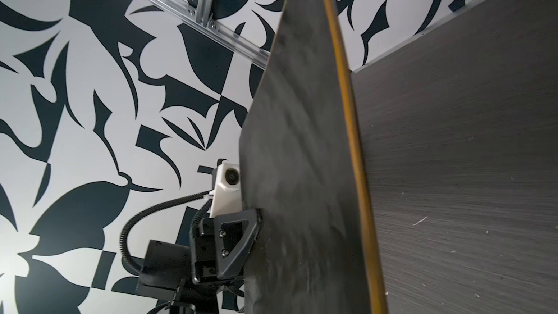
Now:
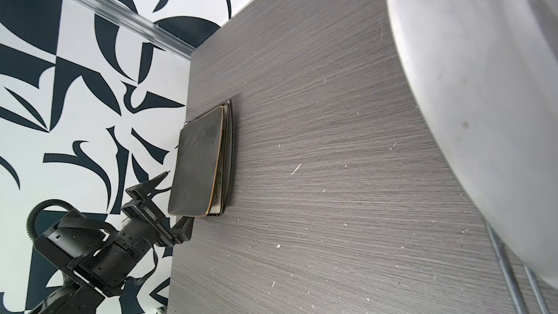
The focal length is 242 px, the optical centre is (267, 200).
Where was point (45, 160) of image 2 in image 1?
[198, 170]
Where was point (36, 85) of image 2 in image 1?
[204, 116]
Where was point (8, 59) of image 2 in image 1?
[193, 97]
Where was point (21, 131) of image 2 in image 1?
[190, 148]
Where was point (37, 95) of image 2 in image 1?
[204, 123]
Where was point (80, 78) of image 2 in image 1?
[232, 111]
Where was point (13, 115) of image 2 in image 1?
[188, 137]
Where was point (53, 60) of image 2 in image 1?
[218, 98]
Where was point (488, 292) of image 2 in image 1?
out of view
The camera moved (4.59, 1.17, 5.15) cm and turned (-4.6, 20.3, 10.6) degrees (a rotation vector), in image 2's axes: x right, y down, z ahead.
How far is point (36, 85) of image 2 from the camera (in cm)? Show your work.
Same point in image 1: (204, 116)
Lens distortion: small, but non-square pixels can throw off triangulation
Estimated depth ≈ 52.6 cm
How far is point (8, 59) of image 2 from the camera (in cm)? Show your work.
Same point in image 1: (193, 97)
Lens distortion: small, but non-square pixels can throw off triangulation
Estimated depth ≈ 49.6 cm
